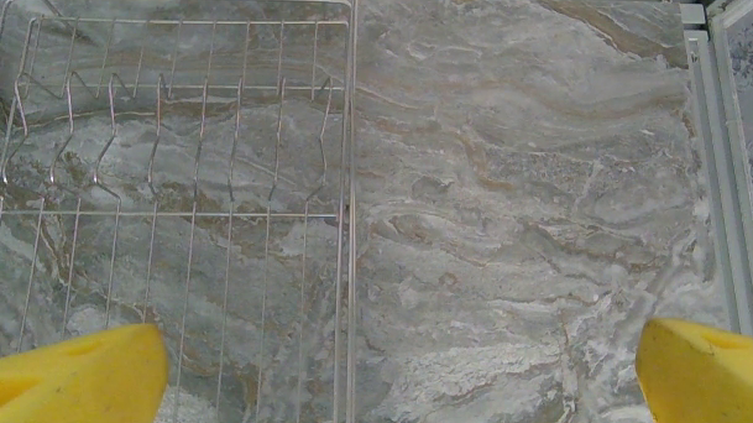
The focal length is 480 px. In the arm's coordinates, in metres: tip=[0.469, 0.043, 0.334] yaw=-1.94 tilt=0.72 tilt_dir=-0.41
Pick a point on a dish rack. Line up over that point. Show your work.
Dish rack: pixel (177, 158)
Where the gripper would land: (390, 313)
Offset right in the picture ≈ -0.183 m
Offset up in the picture ≈ 0.133 m
Picture right, in the arm's axes = (cos(yaw), sin(yaw)) = (cos(-1.94), sin(-1.94)) = (-0.361, -0.933)
Picture up, in the arm's axes = (-sin(yaw), cos(yaw)) = (0.933, -0.361)
Move = offset right · picture right + offset up · picture up = -0.183 · (-0.361, -0.933) + 0.133 · (0.933, -0.361) = (0.190, 0.123) m
Goal = tip + move = (0.469, 0.043) + (0.190, 0.123) = (0.659, 0.166) m
Length of the move = √(0.190² + 0.123²) = 0.226 m
Lined up to begin with (within 0.02 m)? 0.226 ≥ 0.02, so no
